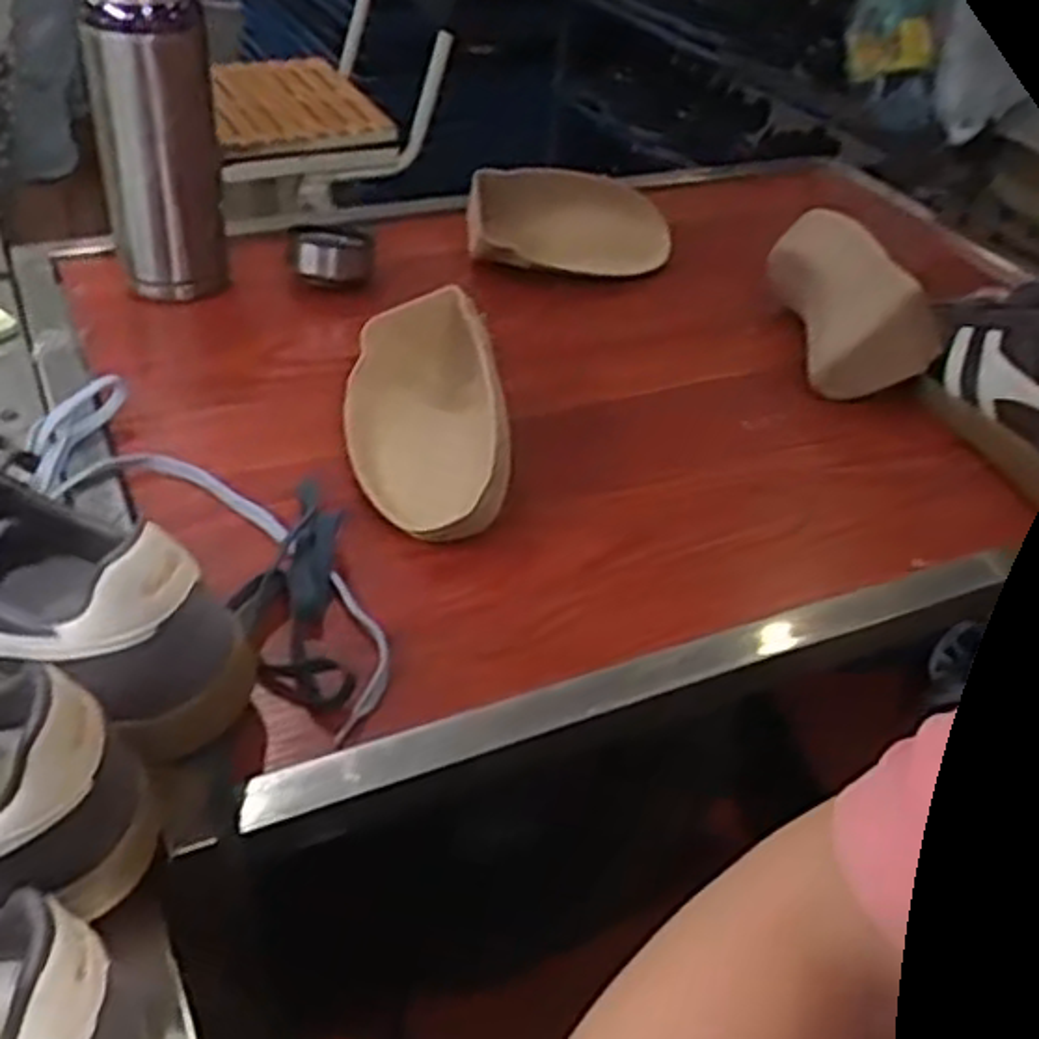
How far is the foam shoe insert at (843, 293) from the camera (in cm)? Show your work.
Edges: (813, 208), (884, 391)
Actual span ≈ 13.9 cm
Span in the image = √((884 − 813)² + (391 − 208)²) = 196 px
Focal length ≈ 1070 px
Depth = focal length × actual span ÷ span in the image = 1070 × 13.9 ÷ 196 = 75.9 cm
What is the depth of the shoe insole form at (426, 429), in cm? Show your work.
Edges: (434, 290), (432, 541)
Actual span ≈ 14.6 cm
Span in the image = √((434 − 432)² + (541 − 290)²) = 251 px
Depth = focal length × actual span ÷ span in the image = 1070 × 14.6 ÷ 251 = 62.2 cm
